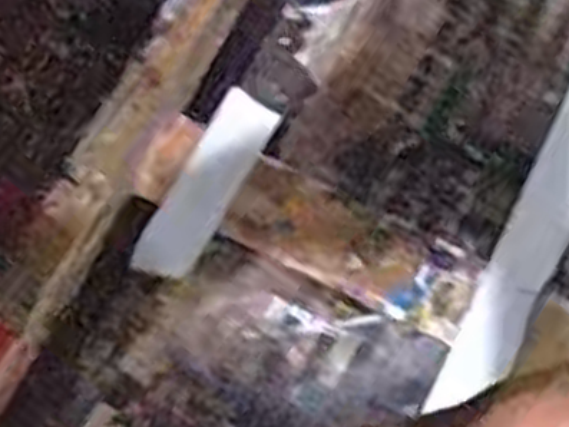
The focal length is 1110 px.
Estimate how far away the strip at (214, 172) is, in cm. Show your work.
Opposite edges: (257, 101), (152, 274)
Physical span ≈ 13.0 cm
Span in pixels = sqrt((257 - 152)^2 + (274 - 101)^2) = 202 px
Distance from the camera = focal length * physical span / span in pixels = 1110 * 13.0 / 202 = 71.4 cm
